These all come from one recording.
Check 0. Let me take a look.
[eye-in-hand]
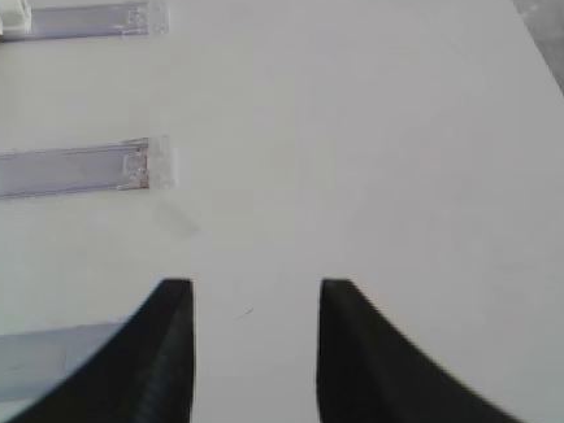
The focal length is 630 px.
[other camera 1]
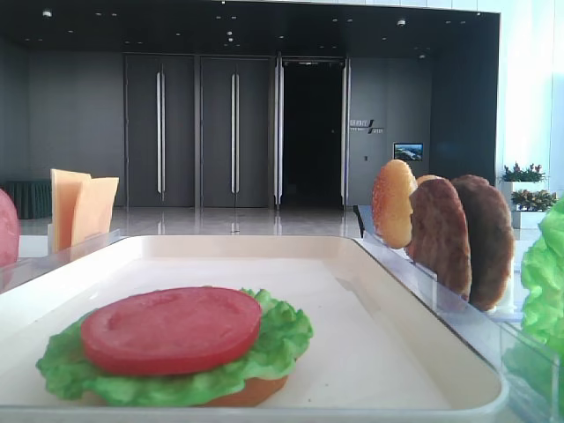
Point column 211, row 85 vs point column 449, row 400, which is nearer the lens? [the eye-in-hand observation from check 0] Point column 449, row 400
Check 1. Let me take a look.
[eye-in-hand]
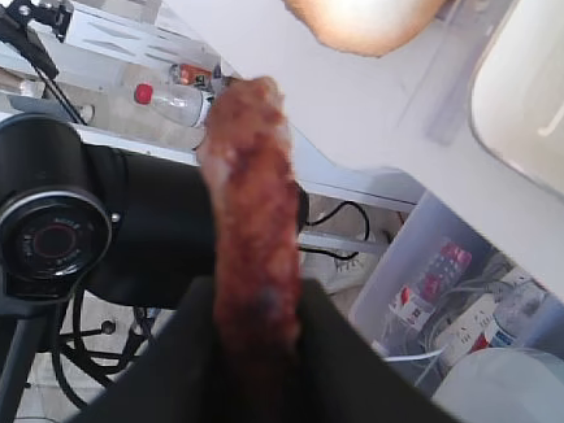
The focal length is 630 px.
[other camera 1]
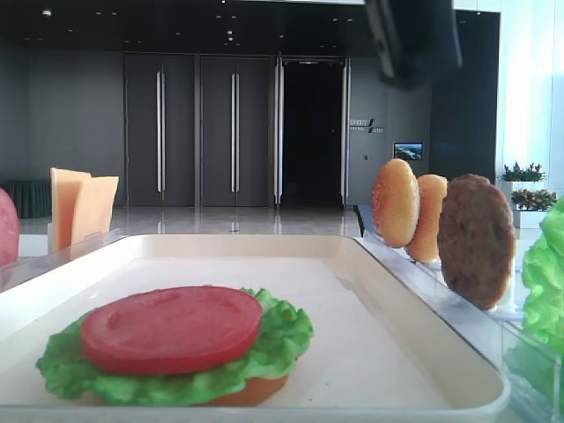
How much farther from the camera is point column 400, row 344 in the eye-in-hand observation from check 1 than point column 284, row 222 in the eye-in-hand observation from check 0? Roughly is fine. 756 millimeters
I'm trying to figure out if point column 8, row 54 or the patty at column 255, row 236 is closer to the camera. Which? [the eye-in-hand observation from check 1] The patty at column 255, row 236
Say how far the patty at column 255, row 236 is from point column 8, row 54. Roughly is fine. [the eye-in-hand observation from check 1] 1183 millimeters
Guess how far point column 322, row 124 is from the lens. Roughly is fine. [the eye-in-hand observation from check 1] 385 millimeters
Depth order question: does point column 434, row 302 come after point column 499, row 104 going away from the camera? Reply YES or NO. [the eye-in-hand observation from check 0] NO
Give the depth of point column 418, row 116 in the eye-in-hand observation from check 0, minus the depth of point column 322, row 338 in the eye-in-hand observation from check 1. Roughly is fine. 348 millimeters
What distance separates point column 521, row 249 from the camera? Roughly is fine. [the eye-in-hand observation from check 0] 382 millimeters
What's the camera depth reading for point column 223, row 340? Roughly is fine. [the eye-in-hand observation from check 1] 96 millimeters
